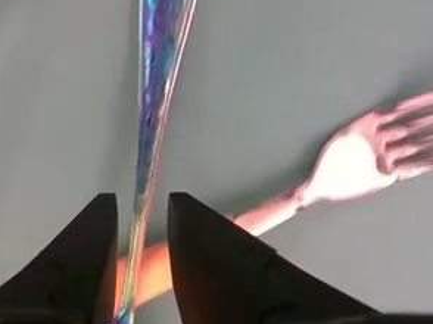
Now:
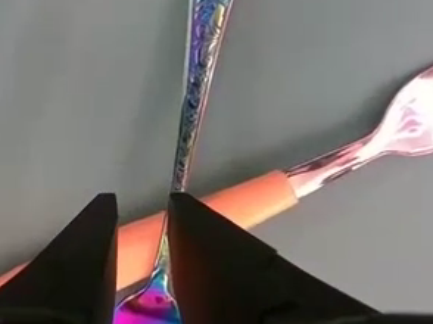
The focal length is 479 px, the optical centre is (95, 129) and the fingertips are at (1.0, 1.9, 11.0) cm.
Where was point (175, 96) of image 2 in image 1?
[131, 155]
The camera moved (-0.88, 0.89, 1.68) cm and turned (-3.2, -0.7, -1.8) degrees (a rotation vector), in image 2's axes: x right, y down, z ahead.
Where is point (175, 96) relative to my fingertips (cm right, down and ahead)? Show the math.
Same point in image 1: (131, 155)
Lens distortion: small
With the camera's turn undone = (131, 155) rotated by (3.2, 0.7, 1.8) degrees = (136, 129)
Parallax in x = 136 - 175 = -39 px
Pixels from centre = 136 - 95 = 41 px
Depth = (focal length * move right - pixels from centre * move ahead) / parallax = (479 * (-0.88) - 41 * 1.68) / (-39) = (-421.52 - 68.88) / (-39) = -490.4 / (-39) = 12.6 cm
Right of the camera = (x - centre x) * depth / focal length = (175 - 95) * 12.6 / 479 = 2.1 cm
Down from the camera = (y - centre y) * depth / focal length = (96 - 129) * 12.6 / 479 = -0.9 cm
From the fingertips = (right, down, depth) - fingertips = (2.1, -0.9, 12.6) - (1.0, 1.9, 11.0) = (1.1, -2.8, 1.6) cm
Between the fingers? no
